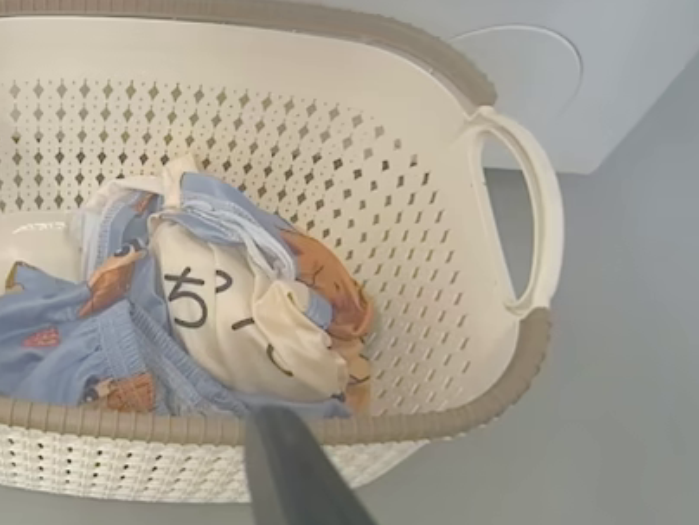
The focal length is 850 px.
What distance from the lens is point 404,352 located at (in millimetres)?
447

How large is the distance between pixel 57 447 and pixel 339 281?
192 mm

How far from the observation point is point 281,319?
38.9 cm

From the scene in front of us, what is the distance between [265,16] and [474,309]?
16.9 centimetres

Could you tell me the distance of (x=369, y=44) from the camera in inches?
17.12

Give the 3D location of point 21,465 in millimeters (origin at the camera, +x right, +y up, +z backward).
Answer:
(-130, -83, -324)

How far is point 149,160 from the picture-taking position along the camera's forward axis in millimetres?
468

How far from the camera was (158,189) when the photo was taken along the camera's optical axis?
0.472 metres

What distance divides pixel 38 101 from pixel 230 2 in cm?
10.9

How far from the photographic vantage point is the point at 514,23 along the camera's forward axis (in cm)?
47.3

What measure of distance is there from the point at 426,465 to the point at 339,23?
0.227 m

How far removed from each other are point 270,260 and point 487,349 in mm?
101

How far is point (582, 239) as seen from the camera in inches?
22.84

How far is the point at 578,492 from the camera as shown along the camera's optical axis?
0.483 m

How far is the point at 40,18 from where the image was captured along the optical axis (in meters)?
0.385

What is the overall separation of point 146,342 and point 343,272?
12.1cm

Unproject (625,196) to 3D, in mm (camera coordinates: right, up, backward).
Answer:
(167, 41, -611)

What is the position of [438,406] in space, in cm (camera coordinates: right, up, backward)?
(3.6, -6.4, -40.0)
